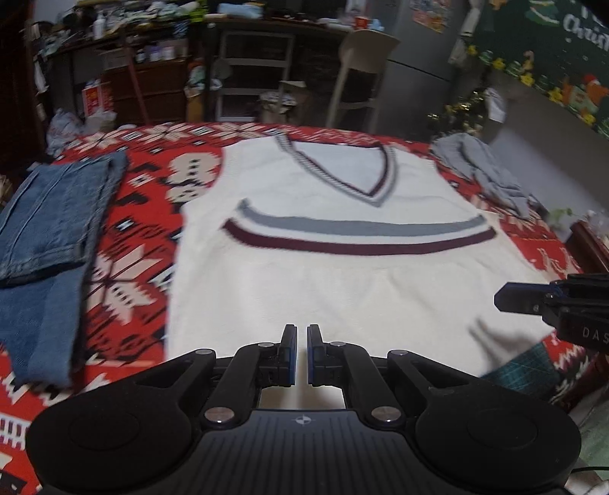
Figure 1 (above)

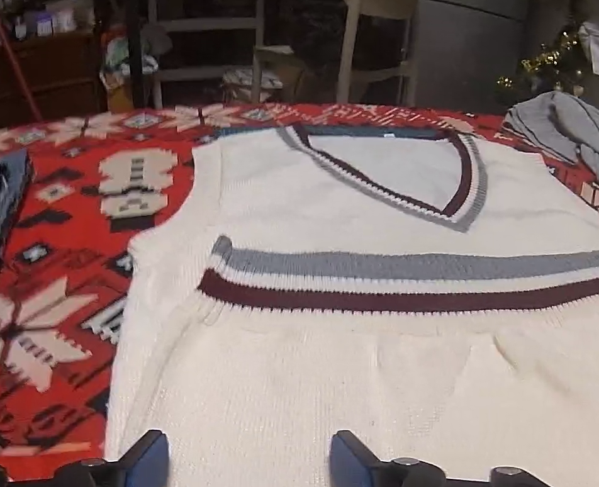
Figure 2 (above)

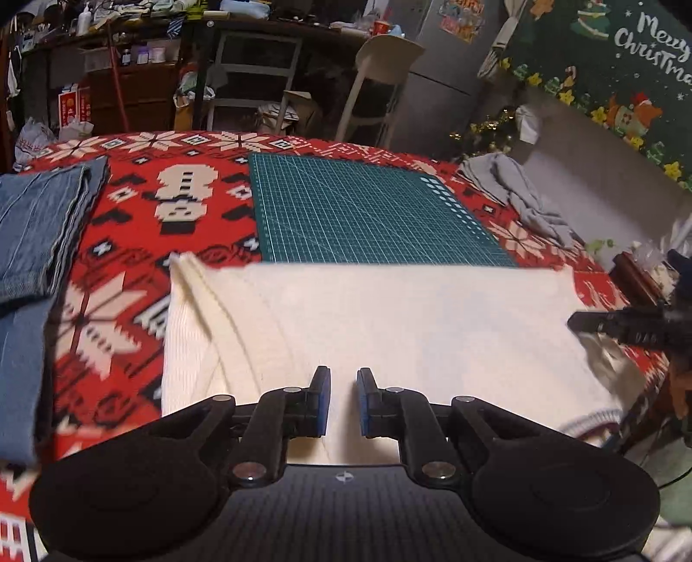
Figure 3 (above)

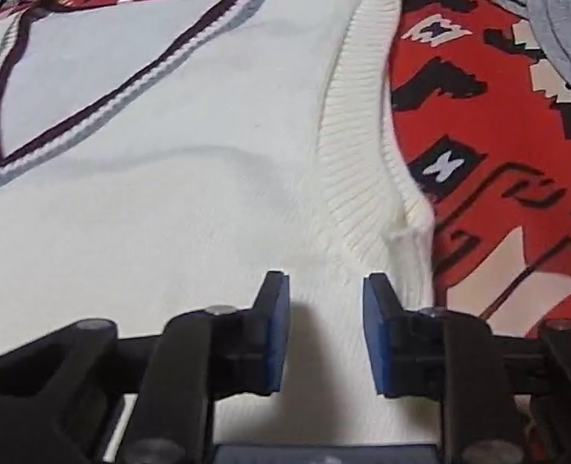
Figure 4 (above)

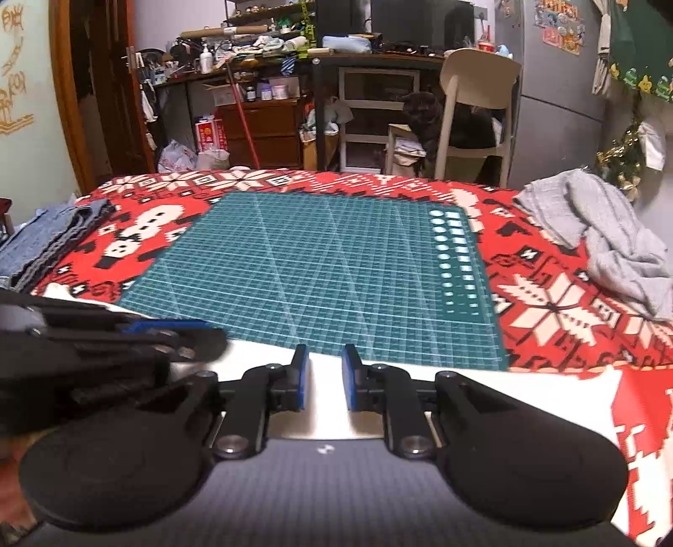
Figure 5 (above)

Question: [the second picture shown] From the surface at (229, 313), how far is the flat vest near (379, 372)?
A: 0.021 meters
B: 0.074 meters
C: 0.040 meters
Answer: B: 0.074 meters

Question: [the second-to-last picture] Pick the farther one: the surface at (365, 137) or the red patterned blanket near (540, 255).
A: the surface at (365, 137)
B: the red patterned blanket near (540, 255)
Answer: A: the surface at (365, 137)

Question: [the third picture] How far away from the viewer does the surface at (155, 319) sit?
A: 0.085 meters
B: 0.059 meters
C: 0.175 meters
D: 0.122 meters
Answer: C: 0.175 meters

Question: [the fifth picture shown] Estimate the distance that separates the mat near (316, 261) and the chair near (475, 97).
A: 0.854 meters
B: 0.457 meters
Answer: A: 0.854 meters

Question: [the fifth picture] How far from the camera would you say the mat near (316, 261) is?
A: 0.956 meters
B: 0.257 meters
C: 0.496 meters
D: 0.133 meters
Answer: B: 0.257 meters

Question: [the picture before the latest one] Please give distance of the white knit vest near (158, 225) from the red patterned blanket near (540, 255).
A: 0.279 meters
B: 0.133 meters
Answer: B: 0.133 meters

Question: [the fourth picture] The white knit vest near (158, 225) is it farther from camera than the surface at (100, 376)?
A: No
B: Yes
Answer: B: Yes

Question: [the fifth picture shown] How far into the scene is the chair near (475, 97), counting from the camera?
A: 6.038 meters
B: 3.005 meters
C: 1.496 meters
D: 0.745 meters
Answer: D: 0.745 meters

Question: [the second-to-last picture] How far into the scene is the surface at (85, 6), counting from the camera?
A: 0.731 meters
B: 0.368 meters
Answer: B: 0.368 meters

